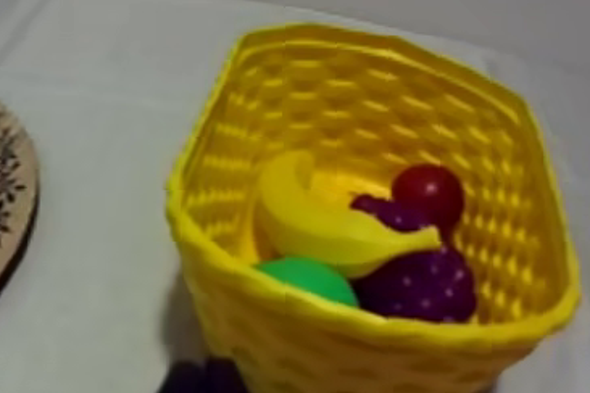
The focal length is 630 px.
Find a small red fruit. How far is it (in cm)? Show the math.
Position in the image: (427, 190)
Opposite edges: (402, 172), (461, 212)
Apparent span = sqrt((461 - 402)**2 + (212 - 172)**2) = 71 px
Real span ~ 4.4 cm
Distance = focal length * real span / apparent span = 630 * 4.4 / 71 = 39.0 cm
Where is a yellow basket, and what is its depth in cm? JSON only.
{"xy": [378, 355], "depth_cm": 21.8}
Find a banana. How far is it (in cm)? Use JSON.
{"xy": [319, 223], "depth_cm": 30.5}
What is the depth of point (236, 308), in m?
0.232
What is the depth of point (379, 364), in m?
0.224
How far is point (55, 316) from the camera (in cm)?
31.6
